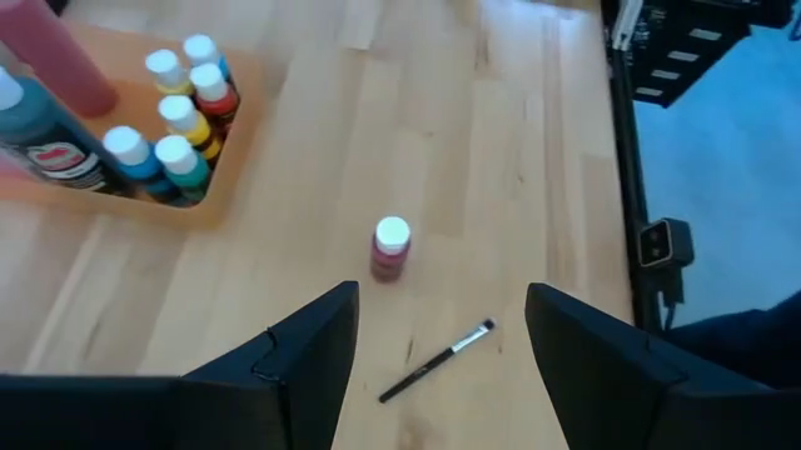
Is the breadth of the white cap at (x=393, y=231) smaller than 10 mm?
No
